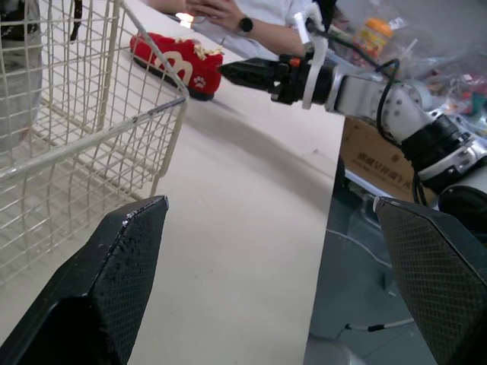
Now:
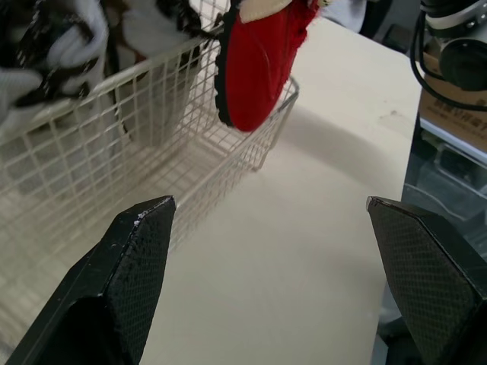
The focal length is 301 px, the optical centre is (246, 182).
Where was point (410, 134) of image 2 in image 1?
[332, 175]
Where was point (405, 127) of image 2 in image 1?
[327, 166]
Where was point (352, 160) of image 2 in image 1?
[270, 197]
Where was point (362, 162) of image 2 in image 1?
[281, 200]
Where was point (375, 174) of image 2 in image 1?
[295, 213]
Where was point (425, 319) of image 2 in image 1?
on the gripper
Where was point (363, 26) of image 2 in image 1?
hidden
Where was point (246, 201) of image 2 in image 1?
hidden
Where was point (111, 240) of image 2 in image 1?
on the gripper
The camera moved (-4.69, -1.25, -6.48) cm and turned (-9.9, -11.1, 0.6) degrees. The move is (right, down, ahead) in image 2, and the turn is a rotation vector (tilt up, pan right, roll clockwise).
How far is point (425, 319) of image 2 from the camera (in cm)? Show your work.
In image 1: it moves with the camera, so can't triangulate
Depth ≈ 7.0 cm
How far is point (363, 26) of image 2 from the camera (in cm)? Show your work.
In image 1: hidden, so can't triangulate
Depth ≈ 93.0 cm
